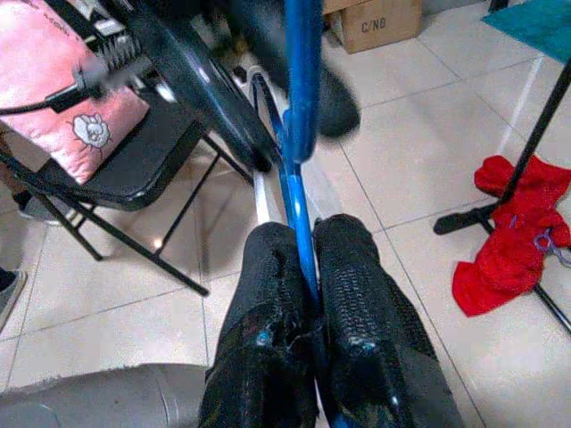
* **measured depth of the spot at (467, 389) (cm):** 72.9
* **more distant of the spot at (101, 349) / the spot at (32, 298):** spot at (32, 298)
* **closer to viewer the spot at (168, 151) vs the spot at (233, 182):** spot at (168, 151)
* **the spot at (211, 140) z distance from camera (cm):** 113.6
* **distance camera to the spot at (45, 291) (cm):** 114.6
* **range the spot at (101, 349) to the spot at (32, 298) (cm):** 36.7
